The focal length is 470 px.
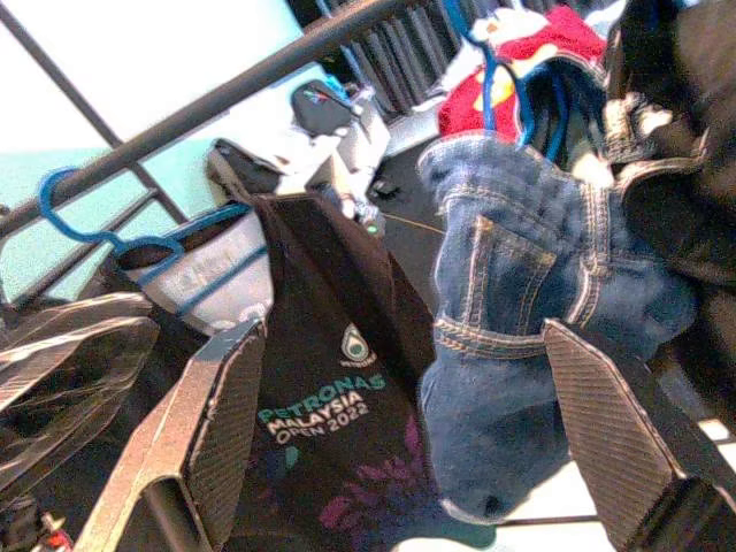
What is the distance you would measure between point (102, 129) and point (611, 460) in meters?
0.787

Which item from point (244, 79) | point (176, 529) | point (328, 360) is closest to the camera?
point (176, 529)

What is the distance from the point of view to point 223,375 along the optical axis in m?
0.085

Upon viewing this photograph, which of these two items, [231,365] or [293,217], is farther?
[293,217]

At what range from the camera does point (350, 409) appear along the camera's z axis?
0.512 metres

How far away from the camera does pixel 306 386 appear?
1.596 feet

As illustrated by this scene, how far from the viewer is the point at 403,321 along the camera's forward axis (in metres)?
0.500

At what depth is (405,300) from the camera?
50.2cm

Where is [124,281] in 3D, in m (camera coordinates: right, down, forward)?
(-0.202, 0.010, 0.386)

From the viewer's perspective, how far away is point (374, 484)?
0.545m

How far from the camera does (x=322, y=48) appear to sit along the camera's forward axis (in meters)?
0.320

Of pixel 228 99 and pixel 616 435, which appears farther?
pixel 228 99

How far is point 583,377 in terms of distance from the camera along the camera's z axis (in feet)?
0.312

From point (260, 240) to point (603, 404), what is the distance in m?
0.380

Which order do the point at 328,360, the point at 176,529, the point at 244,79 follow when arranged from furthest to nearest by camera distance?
the point at 328,360, the point at 244,79, the point at 176,529

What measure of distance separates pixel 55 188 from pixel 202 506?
0.404 metres

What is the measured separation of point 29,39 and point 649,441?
829 mm

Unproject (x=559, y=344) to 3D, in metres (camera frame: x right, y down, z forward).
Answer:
(0.044, 0.017, 0.106)

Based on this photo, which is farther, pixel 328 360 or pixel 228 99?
pixel 328 360

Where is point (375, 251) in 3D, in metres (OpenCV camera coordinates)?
(0.008, -0.019, 0.478)

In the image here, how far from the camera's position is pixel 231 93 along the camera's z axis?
1.127 feet

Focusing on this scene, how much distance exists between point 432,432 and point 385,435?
33.6cm

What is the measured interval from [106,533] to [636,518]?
8.0 centimetres
